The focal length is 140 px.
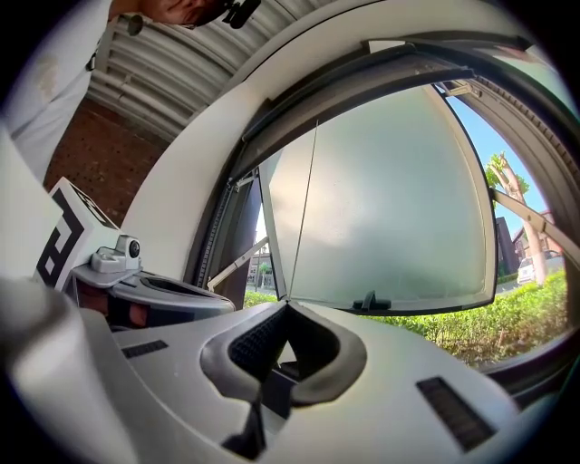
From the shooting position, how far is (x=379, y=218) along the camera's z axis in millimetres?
383

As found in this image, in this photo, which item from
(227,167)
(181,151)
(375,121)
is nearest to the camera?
(375,121)

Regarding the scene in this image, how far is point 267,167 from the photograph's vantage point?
2.162ft

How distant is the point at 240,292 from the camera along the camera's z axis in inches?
21.37

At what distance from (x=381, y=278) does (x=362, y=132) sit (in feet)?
1.64

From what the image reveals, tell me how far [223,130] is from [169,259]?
2.194 ft

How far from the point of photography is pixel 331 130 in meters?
0.45

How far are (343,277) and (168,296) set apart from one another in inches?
19.05

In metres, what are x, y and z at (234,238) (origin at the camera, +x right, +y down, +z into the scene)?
(-0.215, 0.020, 0.511)

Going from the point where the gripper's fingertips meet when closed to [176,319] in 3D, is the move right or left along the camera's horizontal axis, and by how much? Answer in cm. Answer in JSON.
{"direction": "left", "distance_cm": 7.7}

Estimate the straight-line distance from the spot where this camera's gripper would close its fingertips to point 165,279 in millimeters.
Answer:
132

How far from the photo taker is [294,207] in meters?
0.57

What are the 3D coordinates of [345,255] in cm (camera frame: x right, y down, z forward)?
(19.4, 7.4, 45.2)

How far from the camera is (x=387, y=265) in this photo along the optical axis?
0.37 meters

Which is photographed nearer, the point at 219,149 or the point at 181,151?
the point at 181,151

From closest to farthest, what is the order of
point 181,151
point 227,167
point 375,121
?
point 375,121 → point 181,151 → point 227,167

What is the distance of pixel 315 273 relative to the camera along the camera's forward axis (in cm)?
52.3

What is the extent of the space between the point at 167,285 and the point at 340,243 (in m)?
0.47

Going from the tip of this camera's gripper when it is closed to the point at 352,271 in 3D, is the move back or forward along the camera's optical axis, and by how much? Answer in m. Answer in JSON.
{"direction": "forward", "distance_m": 0.329}

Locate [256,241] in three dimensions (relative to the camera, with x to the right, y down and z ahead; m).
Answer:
(-0.151, 0.035, 0.604)

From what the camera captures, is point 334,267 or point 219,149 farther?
point 219,149

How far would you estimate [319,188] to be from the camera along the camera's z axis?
50.2 cm

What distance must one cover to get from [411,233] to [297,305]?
0.42 m

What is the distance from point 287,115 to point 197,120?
0.43 meters

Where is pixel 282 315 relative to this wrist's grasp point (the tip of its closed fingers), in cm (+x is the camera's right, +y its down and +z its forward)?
(0.1, 1.1, -0.9)

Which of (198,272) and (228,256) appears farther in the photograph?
(228,256)

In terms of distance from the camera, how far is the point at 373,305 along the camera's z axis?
354 millimetres
